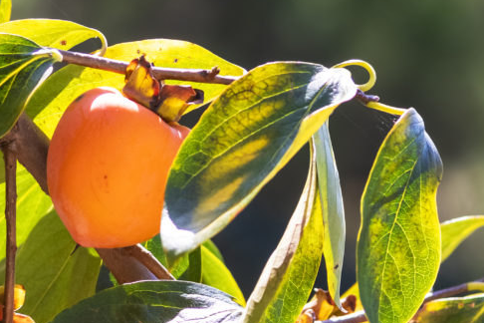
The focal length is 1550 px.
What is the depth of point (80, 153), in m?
0.61
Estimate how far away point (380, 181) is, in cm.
58.8
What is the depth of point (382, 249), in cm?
58.2
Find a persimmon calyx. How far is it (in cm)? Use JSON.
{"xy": [159, 92], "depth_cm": 64.5}
